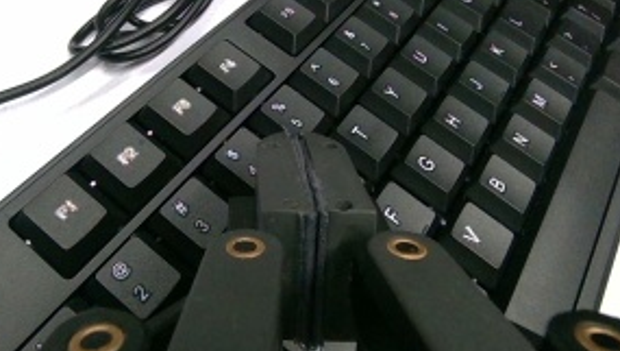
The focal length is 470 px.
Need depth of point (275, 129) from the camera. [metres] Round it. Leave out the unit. 0.12
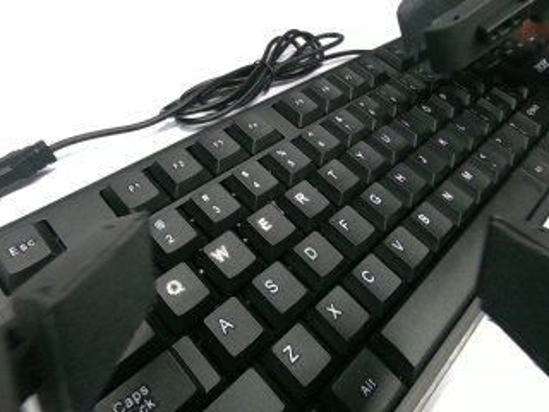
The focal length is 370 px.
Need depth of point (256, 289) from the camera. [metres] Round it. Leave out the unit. 0.12
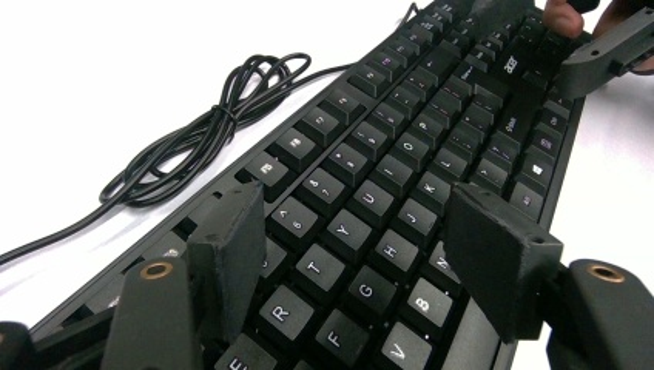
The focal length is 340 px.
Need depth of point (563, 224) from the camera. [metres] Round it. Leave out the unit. 0.17
